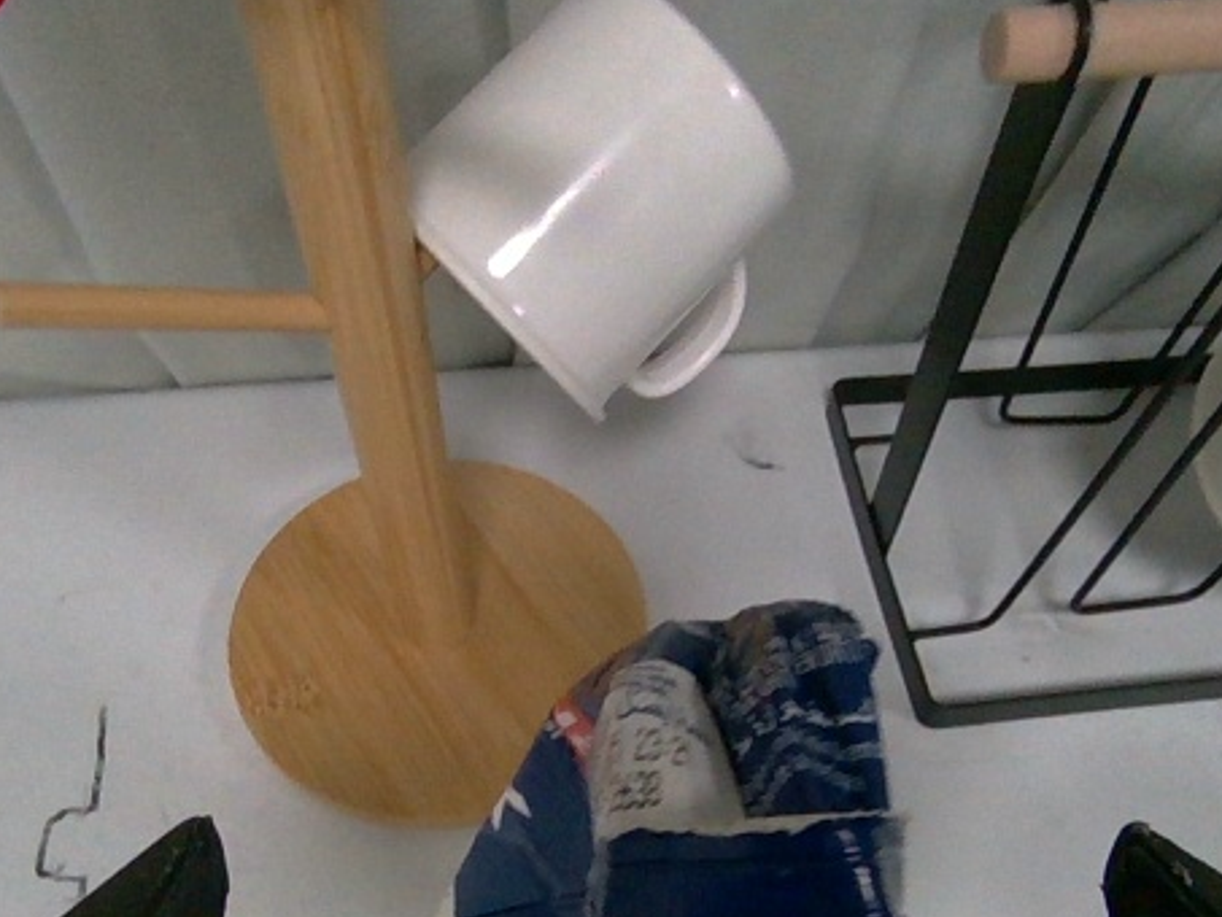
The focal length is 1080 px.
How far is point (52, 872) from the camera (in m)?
0.301
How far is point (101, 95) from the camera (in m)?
0.264
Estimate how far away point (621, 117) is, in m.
0.207
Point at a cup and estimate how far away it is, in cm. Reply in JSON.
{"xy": [592, 195], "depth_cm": 20.7}
